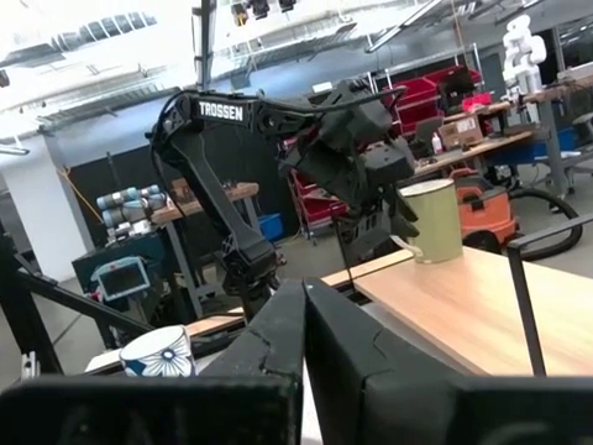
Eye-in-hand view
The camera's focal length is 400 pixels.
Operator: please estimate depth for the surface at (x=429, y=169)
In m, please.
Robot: About 3.106 m.
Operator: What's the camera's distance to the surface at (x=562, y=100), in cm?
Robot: Roughly 333.7 cm from the viewpoint.
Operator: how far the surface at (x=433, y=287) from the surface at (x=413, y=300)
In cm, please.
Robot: Close to 4.5 cm.
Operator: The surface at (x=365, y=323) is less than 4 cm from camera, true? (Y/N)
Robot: N.
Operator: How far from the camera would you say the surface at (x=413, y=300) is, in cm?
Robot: Around 54.1 cm.
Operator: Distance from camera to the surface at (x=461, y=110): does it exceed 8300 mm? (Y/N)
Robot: N.
